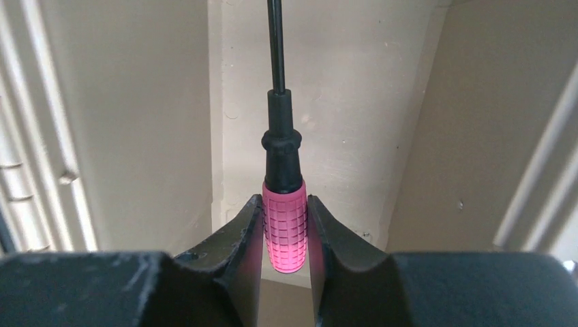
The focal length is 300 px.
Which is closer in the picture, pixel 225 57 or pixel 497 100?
pixel 497 100

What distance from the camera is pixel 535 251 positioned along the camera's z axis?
107mm

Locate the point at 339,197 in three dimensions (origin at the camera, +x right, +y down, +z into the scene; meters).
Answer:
(0.053, 0.035, 0.300)

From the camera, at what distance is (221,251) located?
0.078 m

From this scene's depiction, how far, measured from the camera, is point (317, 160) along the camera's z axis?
288 mm

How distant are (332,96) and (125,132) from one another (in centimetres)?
16.7

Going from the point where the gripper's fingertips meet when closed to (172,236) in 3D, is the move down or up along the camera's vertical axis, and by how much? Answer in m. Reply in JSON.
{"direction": "down", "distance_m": 0.044}

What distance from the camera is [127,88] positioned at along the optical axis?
169mm

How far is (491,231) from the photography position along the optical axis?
0.126 m

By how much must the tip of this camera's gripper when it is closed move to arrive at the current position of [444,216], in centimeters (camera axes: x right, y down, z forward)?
(9.6, 1.5, 2.6)

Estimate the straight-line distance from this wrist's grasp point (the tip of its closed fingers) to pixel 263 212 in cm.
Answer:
1.8

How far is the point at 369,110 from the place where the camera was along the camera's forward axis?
0.260 m

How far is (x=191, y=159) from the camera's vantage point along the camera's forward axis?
0.261 metres

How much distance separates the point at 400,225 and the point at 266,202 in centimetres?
17.8

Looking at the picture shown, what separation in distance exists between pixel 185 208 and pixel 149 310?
24.4 cm

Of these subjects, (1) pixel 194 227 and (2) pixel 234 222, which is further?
(1) pixel 194 227

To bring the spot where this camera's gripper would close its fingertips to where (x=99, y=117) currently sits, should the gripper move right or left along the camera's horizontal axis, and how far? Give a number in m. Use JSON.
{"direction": "left", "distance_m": 0.098}

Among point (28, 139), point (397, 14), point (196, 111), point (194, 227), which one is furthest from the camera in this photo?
point (194, 227)

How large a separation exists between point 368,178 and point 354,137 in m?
0.044

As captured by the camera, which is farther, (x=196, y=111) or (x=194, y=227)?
(x=194, y=227)

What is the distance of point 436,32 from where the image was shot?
0.227m

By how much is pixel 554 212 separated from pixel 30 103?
210mm

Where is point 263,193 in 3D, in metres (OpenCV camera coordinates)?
(-0.011, 0.013, 0.130)

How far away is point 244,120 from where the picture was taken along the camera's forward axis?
28.4 cm

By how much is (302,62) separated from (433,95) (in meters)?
0.109

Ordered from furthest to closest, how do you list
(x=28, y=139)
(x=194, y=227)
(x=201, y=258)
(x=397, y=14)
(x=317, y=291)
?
(x=194, y=227) → (x=397, y=14) → (x=28, y=139) → (x=317, y=291) → (x=201, y=258)

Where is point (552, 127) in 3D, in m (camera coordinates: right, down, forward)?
(0.092, -0.012, 0.101)
